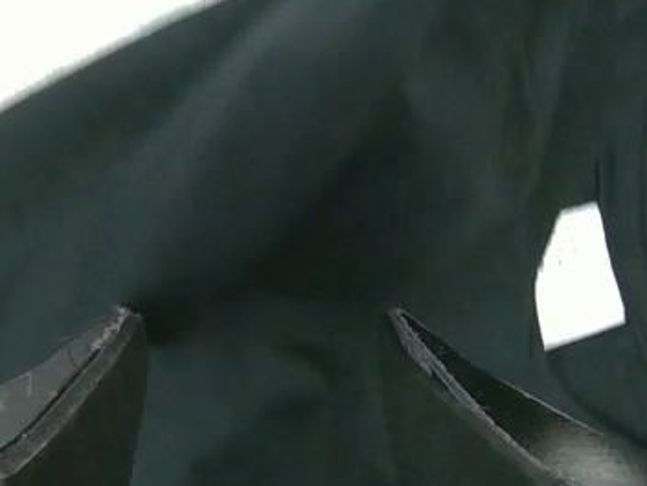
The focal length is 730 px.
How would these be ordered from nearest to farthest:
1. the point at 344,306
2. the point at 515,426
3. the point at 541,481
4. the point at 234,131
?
the point at 541,481, the point at 515,426, the point at 234,131, the point at 344,306

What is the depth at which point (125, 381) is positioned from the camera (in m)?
0.126

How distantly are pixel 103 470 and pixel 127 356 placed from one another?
24mm

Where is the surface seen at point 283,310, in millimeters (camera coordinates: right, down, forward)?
(-10, 16, 172)

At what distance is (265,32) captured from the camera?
0.487 feet

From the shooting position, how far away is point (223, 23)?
15.2cm

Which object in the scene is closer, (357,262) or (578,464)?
(578,464)

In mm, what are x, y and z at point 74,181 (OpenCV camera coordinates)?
(-58, -14, 164)

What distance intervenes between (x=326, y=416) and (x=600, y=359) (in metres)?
0.070

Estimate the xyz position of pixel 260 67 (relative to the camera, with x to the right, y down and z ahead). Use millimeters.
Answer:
(-13, -36, 148)

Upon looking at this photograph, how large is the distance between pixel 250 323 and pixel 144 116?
0.177 feet

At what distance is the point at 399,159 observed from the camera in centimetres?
15.6

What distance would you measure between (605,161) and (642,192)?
0.040 ft

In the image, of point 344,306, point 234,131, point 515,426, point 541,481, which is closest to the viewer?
point 541,481

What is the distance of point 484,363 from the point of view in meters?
0.184

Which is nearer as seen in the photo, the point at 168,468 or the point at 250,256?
the point at 250,256

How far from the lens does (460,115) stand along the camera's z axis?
0.507 ft

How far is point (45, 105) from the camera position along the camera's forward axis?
0.520 ft

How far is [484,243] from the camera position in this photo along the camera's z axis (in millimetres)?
170

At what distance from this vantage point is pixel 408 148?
15.5 cm

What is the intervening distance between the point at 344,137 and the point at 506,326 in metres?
0.066

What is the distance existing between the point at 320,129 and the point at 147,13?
1.82 inches

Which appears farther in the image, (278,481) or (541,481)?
(278,481)
